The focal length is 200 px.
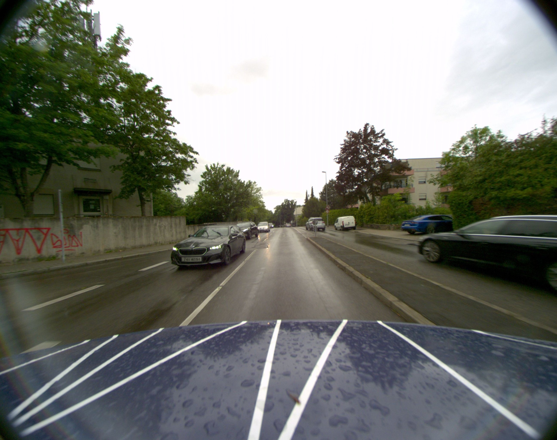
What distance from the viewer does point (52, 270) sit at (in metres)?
7.70

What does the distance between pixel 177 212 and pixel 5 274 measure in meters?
35.1

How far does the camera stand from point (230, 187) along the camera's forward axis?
36.7m

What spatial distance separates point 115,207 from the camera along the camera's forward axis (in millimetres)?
16721

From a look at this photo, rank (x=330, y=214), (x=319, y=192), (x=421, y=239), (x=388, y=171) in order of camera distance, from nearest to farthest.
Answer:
(x=421, y=239) → (x=388, y=171) → (x=330, y=214) → (x=319, y=192)

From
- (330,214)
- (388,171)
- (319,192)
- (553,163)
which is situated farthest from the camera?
(319,192)

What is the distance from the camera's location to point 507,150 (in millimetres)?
10478

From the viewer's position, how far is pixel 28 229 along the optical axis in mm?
8503

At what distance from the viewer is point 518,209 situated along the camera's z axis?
8.70m

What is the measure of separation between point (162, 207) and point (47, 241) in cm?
3353

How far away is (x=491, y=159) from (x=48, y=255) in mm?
22761

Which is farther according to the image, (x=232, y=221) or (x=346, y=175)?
(x=232, y=221)

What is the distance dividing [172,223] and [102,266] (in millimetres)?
7029

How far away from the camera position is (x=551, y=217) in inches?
306

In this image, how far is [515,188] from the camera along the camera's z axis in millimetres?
8720

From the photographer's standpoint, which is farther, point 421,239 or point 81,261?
point 421,239

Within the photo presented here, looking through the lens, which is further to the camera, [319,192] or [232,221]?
[319,192]

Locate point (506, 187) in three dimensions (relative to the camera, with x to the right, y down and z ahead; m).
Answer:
(10.52, -1.59, 9.07)

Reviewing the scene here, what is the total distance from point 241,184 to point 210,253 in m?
33.6

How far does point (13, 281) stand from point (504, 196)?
19972 millimetres

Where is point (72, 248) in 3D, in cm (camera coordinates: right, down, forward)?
(-1033, 130, 976)

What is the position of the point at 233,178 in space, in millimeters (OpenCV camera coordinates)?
(-8427, -7956, 35650)

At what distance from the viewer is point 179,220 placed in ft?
53.6
